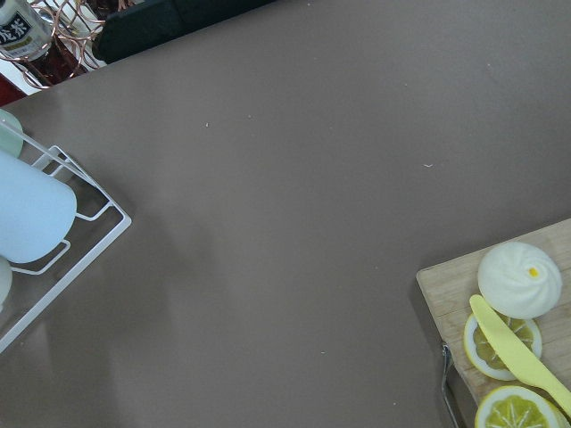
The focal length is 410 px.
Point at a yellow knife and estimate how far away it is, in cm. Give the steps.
Location: (518, 358)
Endpoints: (508, 368), (528, 349)
Size in the image = √((528 − 508)² + (368 − 349)²) = 28 px
True size ≈ 2.1 cm
Depth = focal length × true size ÷ size in the image = 410 × 2.1 ÷ 28 = 30.8 cm
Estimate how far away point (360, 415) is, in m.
0.34
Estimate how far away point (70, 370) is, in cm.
38.2
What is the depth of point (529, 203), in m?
0.37
